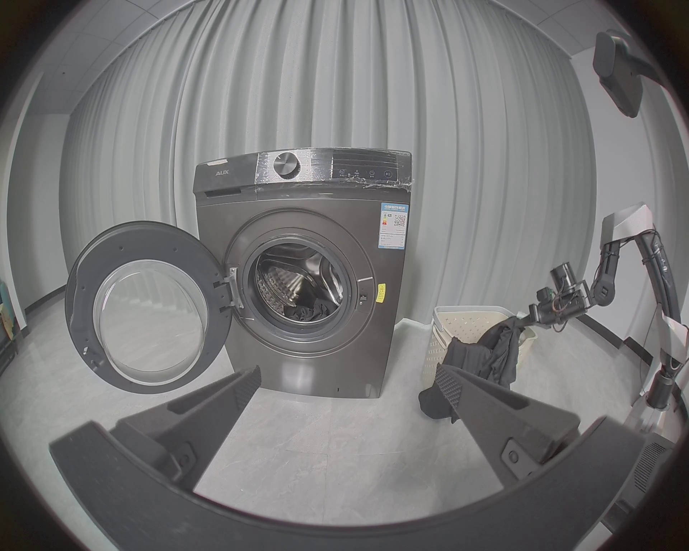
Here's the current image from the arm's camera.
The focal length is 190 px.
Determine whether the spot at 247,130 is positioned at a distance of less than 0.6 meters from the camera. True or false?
False
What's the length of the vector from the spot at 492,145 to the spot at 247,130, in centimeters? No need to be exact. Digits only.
143
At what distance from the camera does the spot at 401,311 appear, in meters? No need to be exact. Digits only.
1.17
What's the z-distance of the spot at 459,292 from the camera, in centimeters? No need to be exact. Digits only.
107
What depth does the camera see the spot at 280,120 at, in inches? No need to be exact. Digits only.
32
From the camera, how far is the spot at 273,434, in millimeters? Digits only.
498
